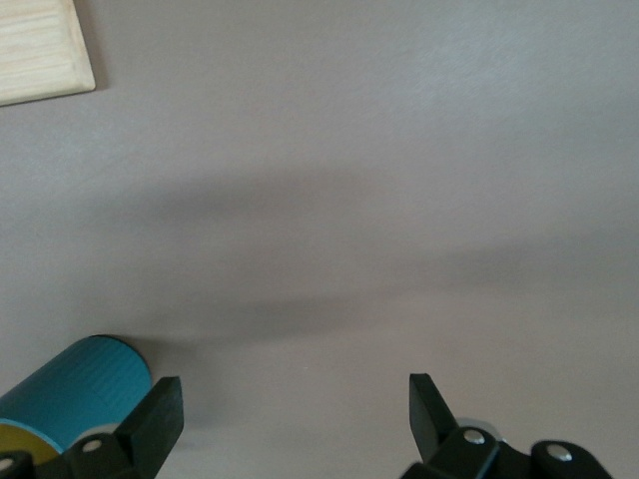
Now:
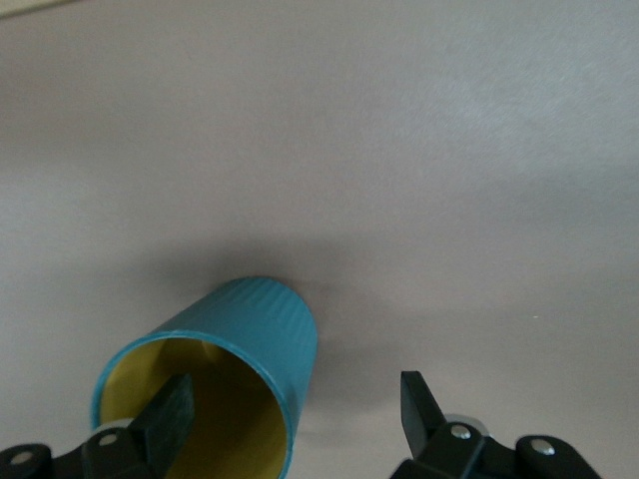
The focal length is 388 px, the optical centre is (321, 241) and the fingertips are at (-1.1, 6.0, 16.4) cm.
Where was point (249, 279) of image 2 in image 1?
[92, 341]
